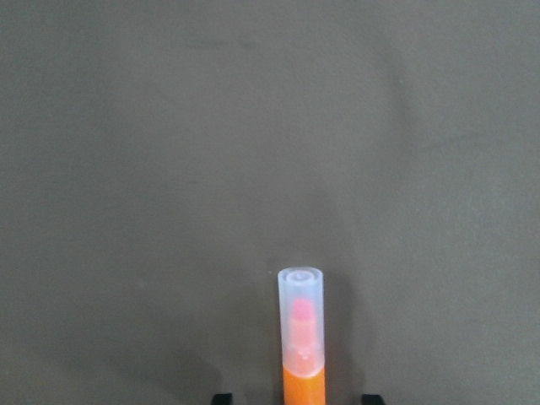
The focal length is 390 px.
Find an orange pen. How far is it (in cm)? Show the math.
Position in the image: (302, 337)
Opposite edges: (281, 336), (323, 335)
Apparent size = √((323 - 281)² + (336 - 335)²) = 42 px
Physical size ≈ 1.5 cm
Distance = focal length · physical size / apparent size = 390 · 1.5 / 42 = 13.9 cm
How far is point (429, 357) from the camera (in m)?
0.152
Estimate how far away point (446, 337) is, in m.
0.150
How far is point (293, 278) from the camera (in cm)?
13.9
